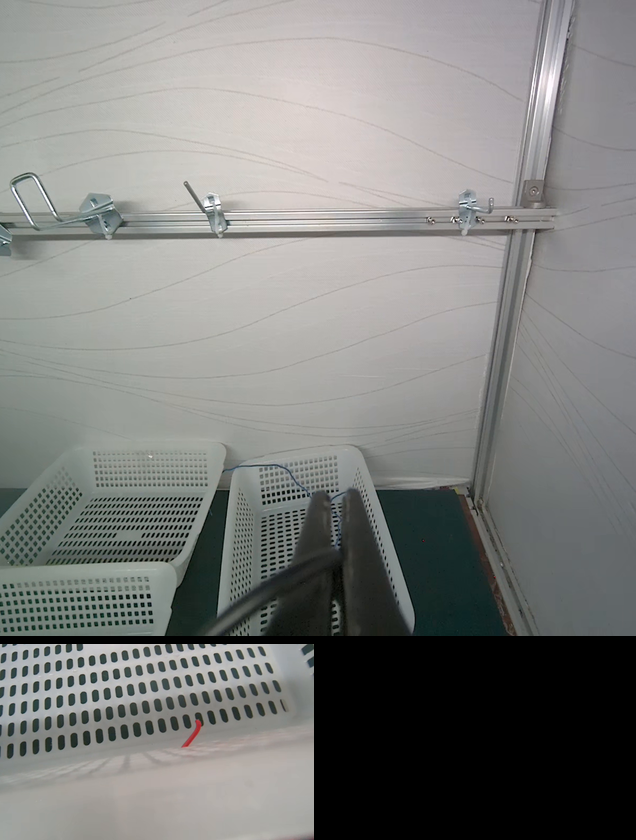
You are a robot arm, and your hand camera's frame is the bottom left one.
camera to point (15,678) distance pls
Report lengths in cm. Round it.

14

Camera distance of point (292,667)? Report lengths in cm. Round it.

16

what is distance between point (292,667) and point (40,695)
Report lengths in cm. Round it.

20

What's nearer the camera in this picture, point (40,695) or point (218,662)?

point (40,695)

